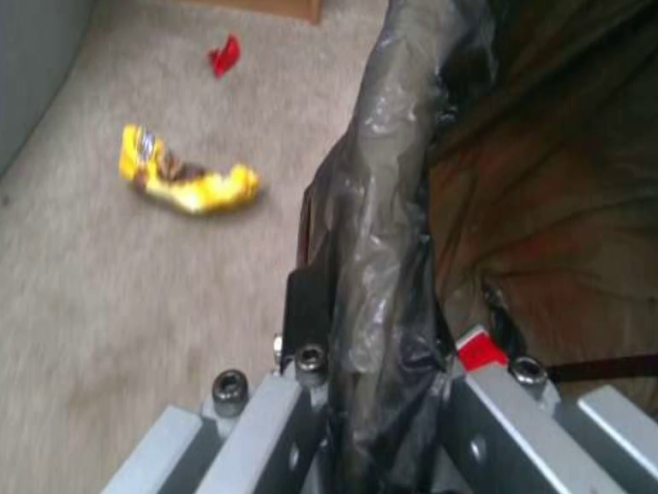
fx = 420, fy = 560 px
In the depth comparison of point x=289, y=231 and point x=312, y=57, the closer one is point x=289, y=231.
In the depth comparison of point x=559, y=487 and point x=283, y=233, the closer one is point x=559, y=487.
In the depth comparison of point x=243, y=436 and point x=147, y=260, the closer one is point x=243, y=436.
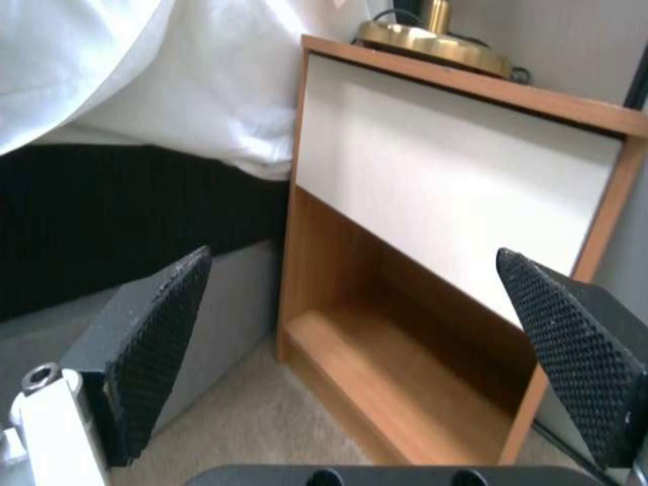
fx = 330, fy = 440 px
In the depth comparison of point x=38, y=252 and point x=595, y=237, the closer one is point x=595, y=237.
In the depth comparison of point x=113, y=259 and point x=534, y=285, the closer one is point x=534, y=285.
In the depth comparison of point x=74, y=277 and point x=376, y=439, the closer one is point x=74, y=277.
